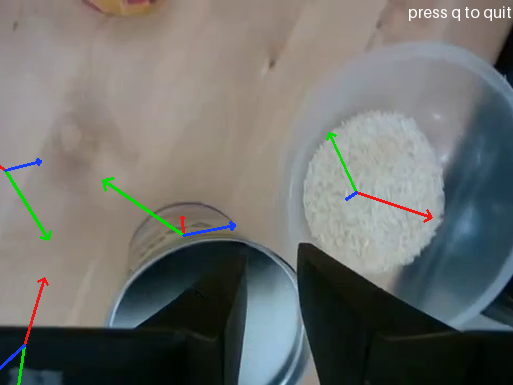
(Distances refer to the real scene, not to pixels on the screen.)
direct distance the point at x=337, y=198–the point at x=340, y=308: 14.1cm
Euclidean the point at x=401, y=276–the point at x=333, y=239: 5.4cm
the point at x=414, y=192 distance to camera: 22.2cm
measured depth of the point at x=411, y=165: 22.0cm
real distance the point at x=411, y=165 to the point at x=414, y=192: 1.8cm
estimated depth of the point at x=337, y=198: 20.7cm
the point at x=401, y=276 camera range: 22.3cm
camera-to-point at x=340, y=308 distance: 7.1cm
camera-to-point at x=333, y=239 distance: 20.9cm
